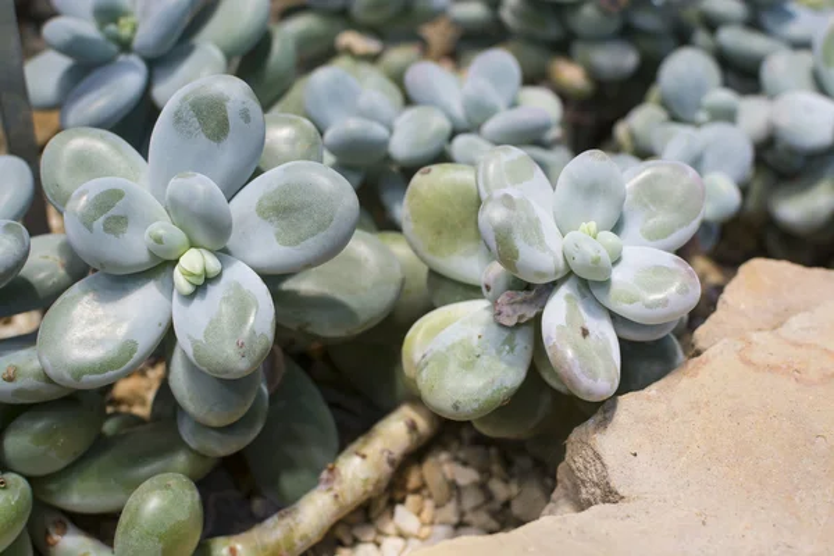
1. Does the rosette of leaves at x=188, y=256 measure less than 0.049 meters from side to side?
no
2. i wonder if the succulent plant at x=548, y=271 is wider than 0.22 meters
no
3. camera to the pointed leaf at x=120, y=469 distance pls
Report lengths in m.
0.375
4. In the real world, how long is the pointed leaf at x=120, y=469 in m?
0.052
